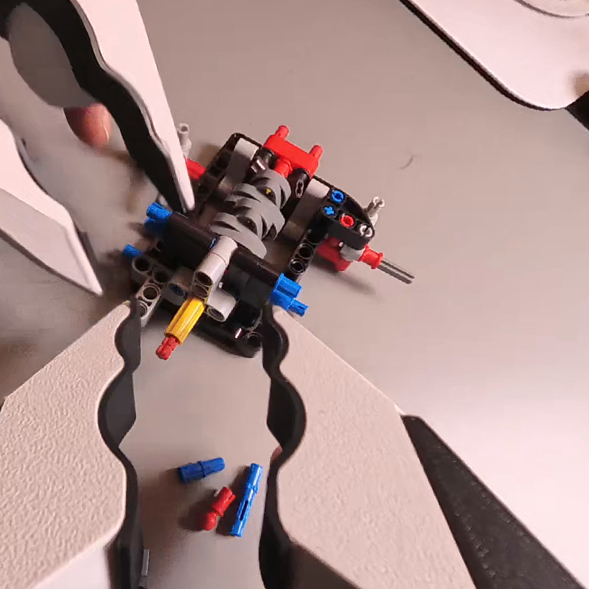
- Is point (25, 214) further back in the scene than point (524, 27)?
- no
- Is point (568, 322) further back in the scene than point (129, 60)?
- yes
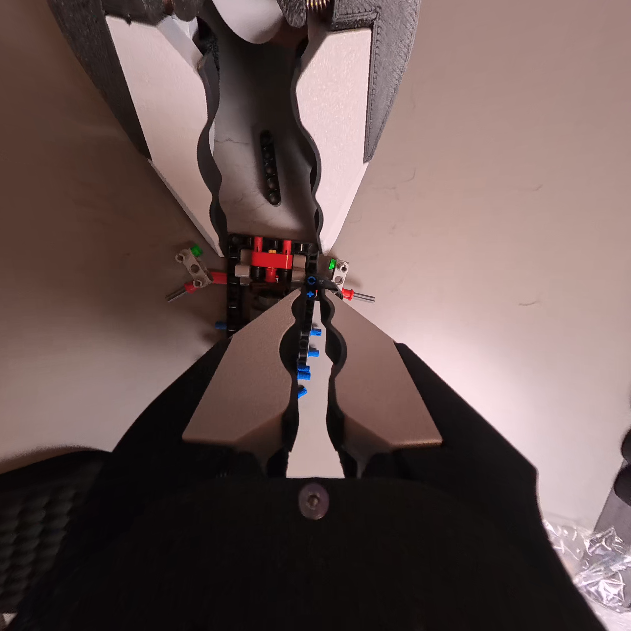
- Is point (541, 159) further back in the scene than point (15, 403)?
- no
